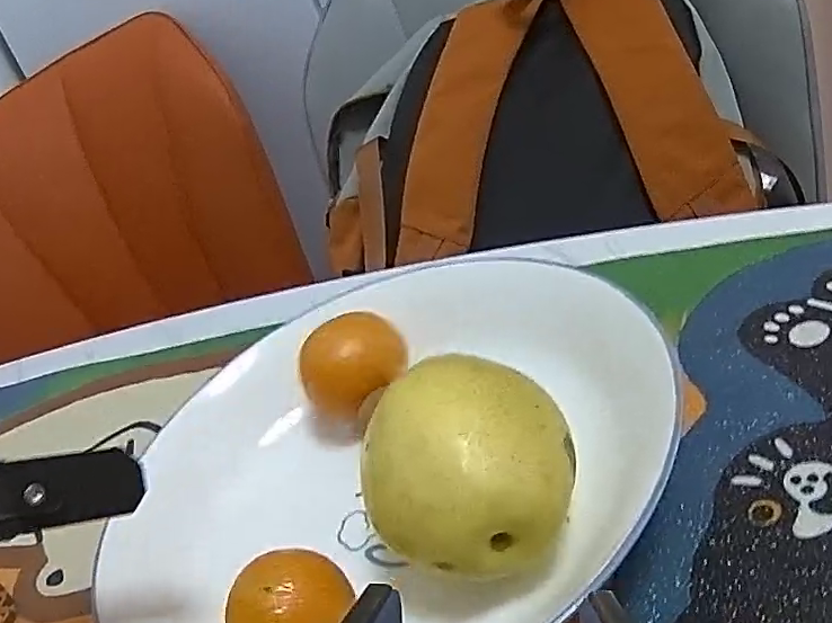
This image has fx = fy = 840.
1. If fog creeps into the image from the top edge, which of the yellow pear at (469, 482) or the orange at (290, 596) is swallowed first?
the yellow pear
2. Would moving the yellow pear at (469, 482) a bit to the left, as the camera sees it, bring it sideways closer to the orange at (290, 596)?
yes
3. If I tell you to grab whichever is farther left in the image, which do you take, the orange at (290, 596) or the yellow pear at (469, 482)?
the orange
